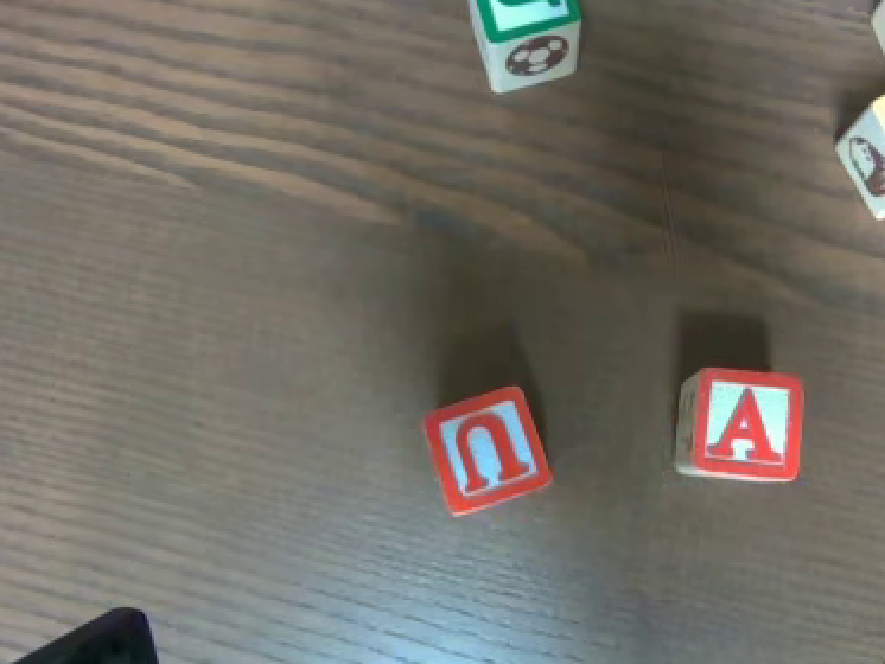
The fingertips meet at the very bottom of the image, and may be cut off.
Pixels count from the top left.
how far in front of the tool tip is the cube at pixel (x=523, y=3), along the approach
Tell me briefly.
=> Around 0.193 m to go.
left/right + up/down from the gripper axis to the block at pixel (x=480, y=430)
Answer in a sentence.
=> Go 0.009 m left and 0.036 m down.
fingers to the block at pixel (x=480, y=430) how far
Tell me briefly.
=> Something like 0.124 m.
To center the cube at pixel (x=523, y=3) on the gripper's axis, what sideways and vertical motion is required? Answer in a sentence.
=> It's 0.003 m right and 0.073 m up.
